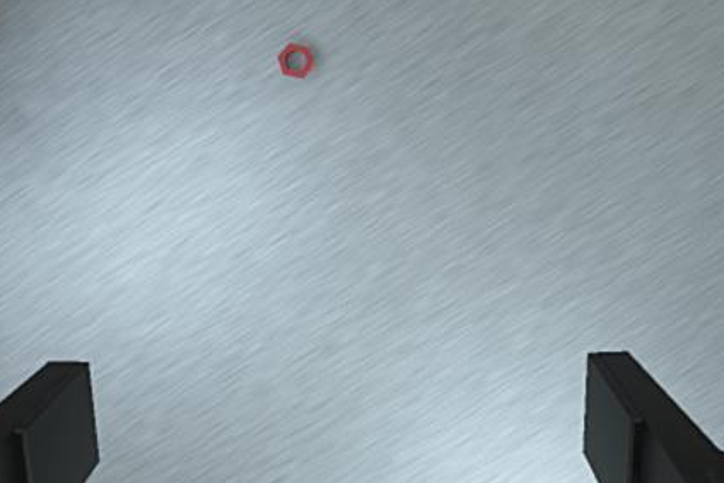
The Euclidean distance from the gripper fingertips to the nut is 11.0 in.
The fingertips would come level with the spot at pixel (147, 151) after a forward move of 10.7 in.
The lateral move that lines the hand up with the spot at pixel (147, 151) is 5.5 in left.
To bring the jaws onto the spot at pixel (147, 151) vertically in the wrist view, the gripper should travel 0.4 in up.
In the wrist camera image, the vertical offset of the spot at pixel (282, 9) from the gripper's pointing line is 3.8 in up.
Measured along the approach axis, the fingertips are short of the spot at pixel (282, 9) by 10.9 in.
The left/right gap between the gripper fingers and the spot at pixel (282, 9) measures 2.1 in left.
